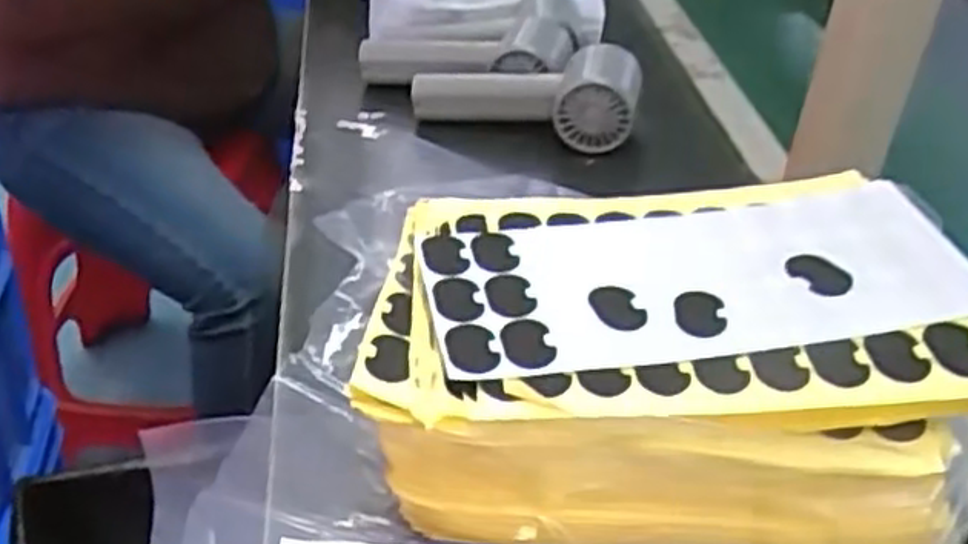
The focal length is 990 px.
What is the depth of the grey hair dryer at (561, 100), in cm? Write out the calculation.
Opposite edges: (415, 116), (643, 75)
Actual size ≈ 16.1 cm
Apparent size = √((643 - 415)² + (116 - 75)²) = 232 px
Distance = focal length × actual size / apparent size = 990 × 16.1 / 232 = 68.7 cm
